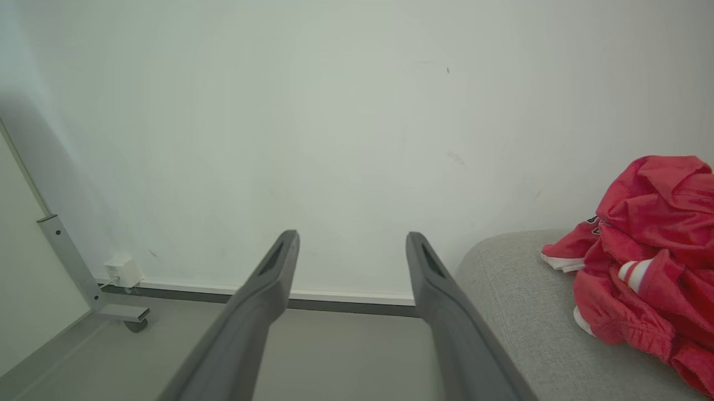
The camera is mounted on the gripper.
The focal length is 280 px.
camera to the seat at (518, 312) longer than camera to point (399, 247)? no
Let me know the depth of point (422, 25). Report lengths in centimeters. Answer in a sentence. Relative to the camera, point (422, 25) sits at a depth of 46.5 cm.
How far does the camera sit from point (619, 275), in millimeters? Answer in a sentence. The z-distance from the camera to point (619, 275) is 221 mm.
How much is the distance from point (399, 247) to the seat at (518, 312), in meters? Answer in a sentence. Measured point to point, point (399, 247) and the seat at (518, 312) are 0.358 m apart.
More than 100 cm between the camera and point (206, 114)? no
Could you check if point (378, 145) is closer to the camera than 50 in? yes
